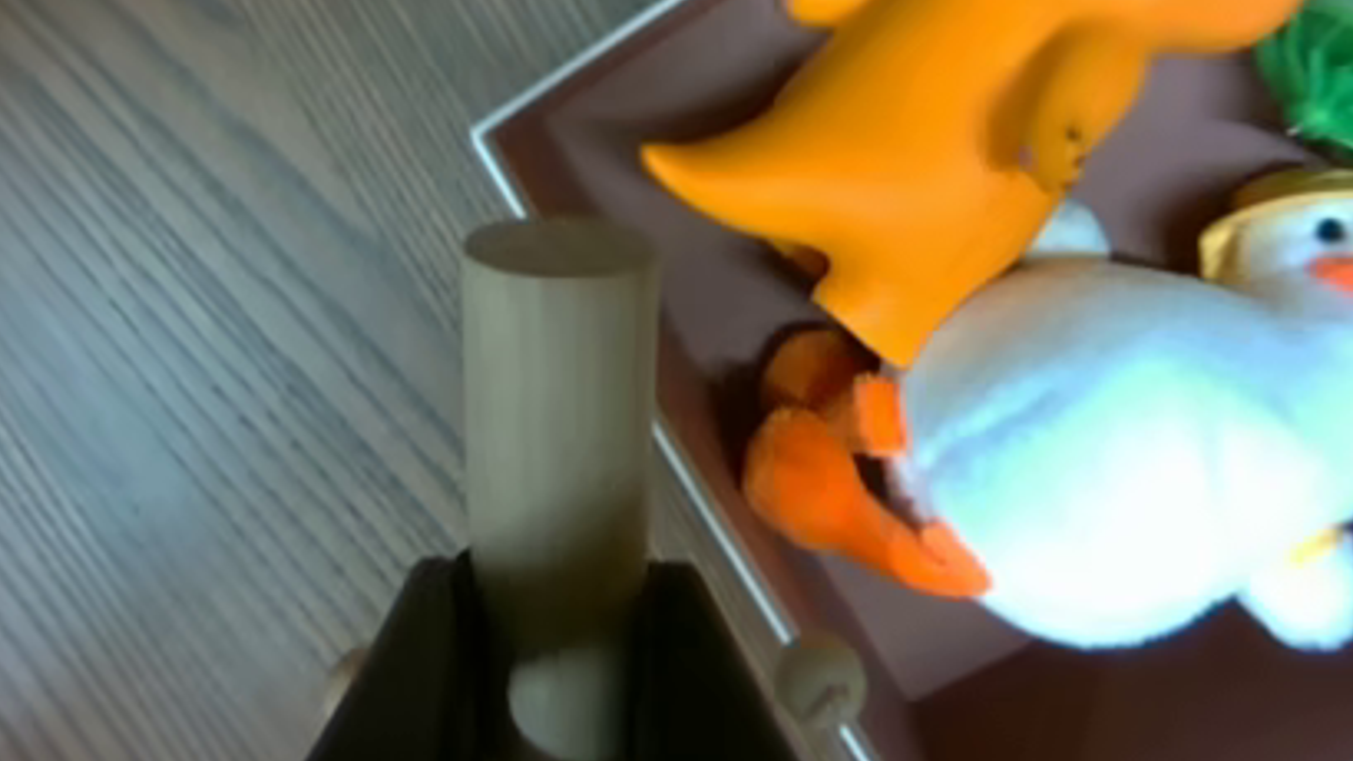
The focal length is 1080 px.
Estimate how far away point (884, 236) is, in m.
0.212
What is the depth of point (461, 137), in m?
0.280
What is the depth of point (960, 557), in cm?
21.3
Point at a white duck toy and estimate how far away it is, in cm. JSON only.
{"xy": [1146, 425], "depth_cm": 19.6}
